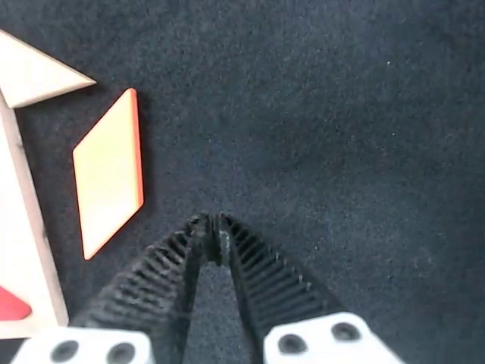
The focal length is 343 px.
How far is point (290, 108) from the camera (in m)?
0.14
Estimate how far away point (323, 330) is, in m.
0.08
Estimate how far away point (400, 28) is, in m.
0.14
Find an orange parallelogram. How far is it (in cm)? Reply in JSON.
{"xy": [110, 171], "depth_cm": 14.3}
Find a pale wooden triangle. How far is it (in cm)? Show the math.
Position in the image: (34, 72)
Edge pixels: (20, 107), (48, 55)
Size in the image = sqrt((48 - 20)**2 + (107 - 55)**2) = 59 px
Real size ~ 2.5 cm
Depth = focal length * real size / size in the image = 343 * 2.5 / 59 = 14.5 cm
